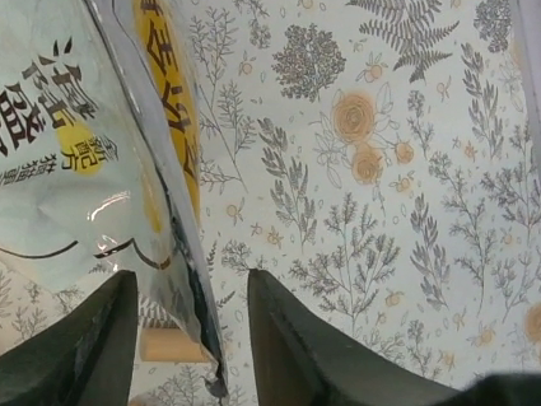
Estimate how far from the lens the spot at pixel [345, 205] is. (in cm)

It's about 46.6 cm away.

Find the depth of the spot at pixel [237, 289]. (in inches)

Looks like 16.9 in.

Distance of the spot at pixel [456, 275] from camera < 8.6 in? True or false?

False

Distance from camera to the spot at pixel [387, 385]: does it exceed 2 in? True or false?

True

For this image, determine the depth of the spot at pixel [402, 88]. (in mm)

Approximately 480 mm.

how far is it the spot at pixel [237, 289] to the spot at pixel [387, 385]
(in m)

They're about 0.361 m apart.

